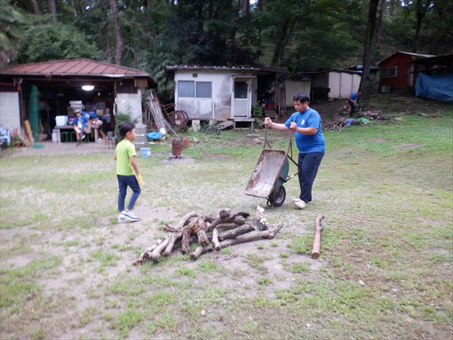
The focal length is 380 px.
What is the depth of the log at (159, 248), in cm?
414.8
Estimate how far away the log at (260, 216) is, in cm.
501.2
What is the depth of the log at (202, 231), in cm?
454.3
